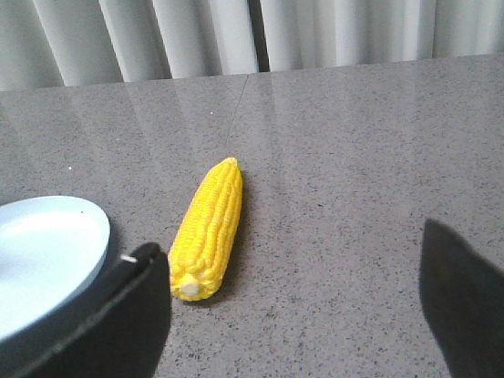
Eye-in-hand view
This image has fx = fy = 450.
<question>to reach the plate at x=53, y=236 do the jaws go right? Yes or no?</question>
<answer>no</answer>
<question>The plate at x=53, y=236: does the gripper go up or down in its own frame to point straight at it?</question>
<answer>down</answer>
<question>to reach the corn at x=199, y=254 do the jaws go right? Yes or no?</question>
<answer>no</answer>
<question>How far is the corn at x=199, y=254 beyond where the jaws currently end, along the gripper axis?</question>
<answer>approximately 20.1 centimetres</answer>
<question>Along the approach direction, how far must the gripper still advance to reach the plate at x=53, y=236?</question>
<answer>approximately 29.1 centimetres</answer>
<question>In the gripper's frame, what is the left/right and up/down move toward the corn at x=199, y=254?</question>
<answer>left by 7.4 centimetres / down by 12.9 centimetres</answer>
